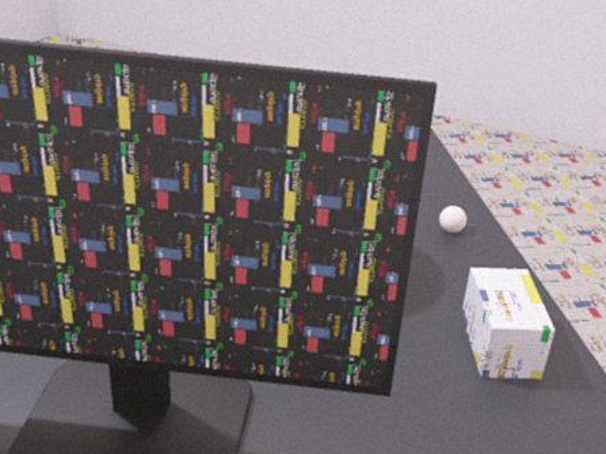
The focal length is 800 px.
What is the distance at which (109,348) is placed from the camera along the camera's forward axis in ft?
2.549

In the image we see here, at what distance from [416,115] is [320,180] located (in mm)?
96

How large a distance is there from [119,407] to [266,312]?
212 mm

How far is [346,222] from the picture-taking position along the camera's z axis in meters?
0.677

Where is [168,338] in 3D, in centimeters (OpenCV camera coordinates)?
(-12.8, 10.6, 76.2)

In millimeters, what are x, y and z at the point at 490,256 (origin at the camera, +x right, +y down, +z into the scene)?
(274, 44, 1163)

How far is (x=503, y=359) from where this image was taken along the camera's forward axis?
2.994 ft

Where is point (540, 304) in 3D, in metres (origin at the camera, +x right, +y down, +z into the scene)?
(0.281, 0.091, 0.935)

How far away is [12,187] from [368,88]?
31.9cm

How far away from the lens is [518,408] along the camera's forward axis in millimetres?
882

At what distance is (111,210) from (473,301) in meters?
0.479

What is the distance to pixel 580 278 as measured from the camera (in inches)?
105.91

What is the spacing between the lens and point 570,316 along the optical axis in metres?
2.492

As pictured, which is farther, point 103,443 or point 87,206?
point 103,443

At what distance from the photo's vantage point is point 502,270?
3.266 ft

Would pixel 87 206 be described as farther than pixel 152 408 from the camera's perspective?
No

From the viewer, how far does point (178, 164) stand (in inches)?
26.34

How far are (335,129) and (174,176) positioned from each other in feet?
0.470

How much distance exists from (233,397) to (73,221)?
0.895 ft

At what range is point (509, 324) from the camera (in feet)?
2.940
